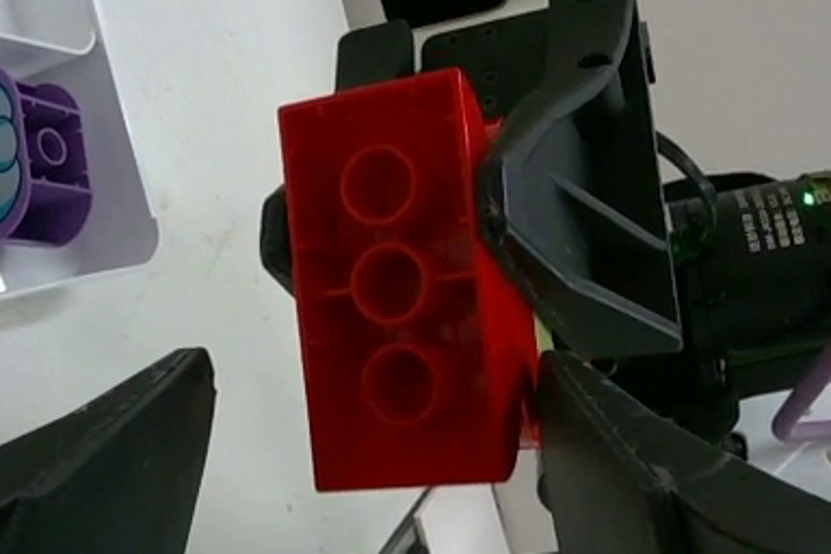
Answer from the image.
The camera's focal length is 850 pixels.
- the red lego at [420, 353] width: 3 cm.
- estimated depth of the red lego at [420, 353]: 13 cm.
- est. length of the red lego at [420, 353]: 6 cm.
